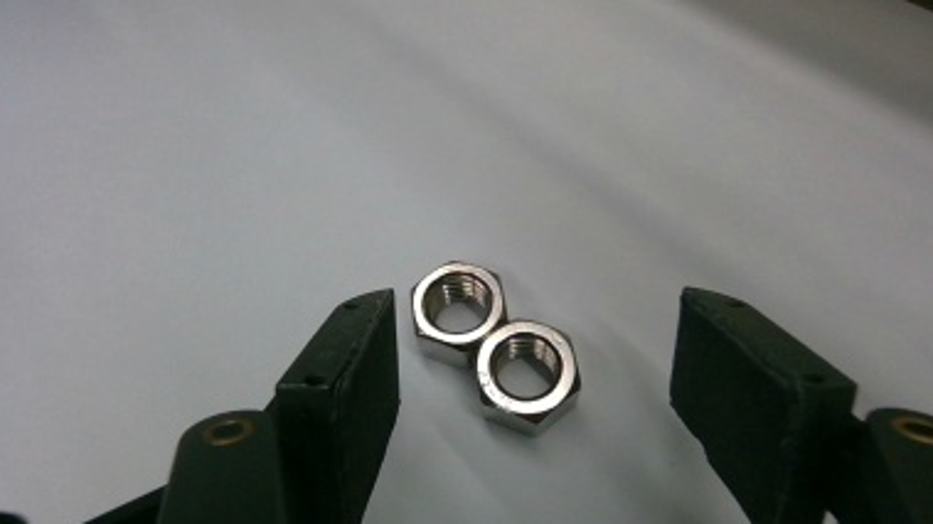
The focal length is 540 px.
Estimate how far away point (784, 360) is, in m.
0.071
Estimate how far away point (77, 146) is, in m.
0.161
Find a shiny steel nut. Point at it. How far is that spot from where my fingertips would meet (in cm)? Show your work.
Where the fingertips would meet: at (533, 326), depth: about 11.2 cm
Shiny steel nut: at (525, 340), depth: about 11.7 cm
Forward = object depth - fingertip depth = 11.7 - 11.2 = 0.5 cm
Right of the fingertips: about -0.1 cm
Down from the fingertips: about 0.3 cm
Distance = sqrt(forward^2 + right^2 + down^2) = sqrt(0.5^2 + (-0.1)^2 + 0.3^2) = 0.6 cm
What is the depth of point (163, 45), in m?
0.183
